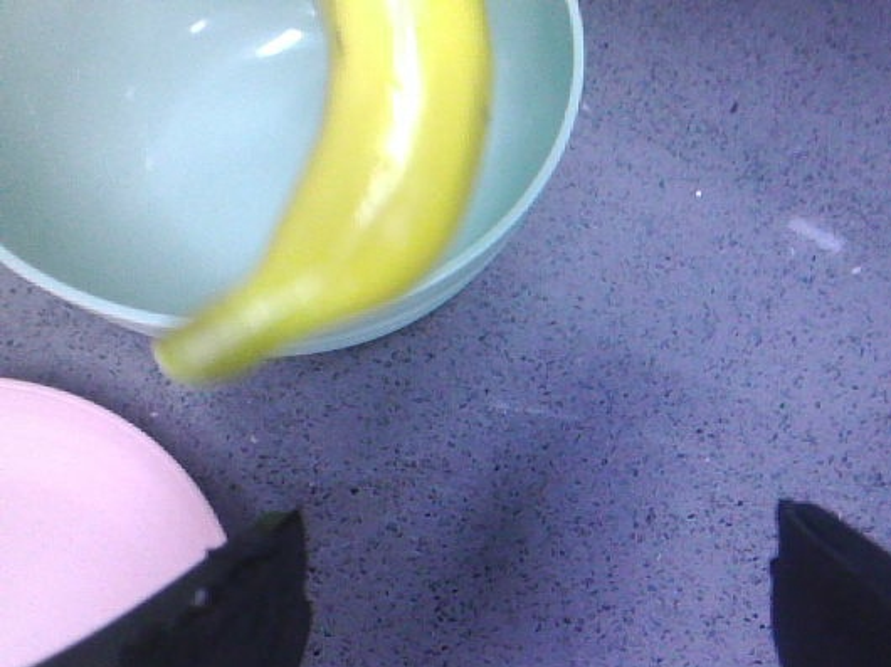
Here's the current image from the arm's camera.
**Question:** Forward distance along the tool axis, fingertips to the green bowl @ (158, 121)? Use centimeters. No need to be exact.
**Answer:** Roughly 24cm ahead of the tips.

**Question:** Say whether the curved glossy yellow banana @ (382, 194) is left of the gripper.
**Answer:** yes

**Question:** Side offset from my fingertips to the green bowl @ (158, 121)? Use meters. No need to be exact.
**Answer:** I'd say 0.14m left.

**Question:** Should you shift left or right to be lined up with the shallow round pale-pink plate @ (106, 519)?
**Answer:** Hmm, left.

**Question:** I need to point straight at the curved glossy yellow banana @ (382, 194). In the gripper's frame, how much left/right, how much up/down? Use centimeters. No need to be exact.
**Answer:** You'd move 3cm left and 5cm up.

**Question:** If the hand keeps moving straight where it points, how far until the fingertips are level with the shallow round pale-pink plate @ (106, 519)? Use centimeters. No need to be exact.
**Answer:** About 15cm along the axis.

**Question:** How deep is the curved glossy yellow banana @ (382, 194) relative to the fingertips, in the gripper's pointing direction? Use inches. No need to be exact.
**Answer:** 2in along the approach axis.

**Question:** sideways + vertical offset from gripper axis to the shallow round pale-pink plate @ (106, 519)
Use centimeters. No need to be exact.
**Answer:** Move the gripper 14cm left and 7cm down.

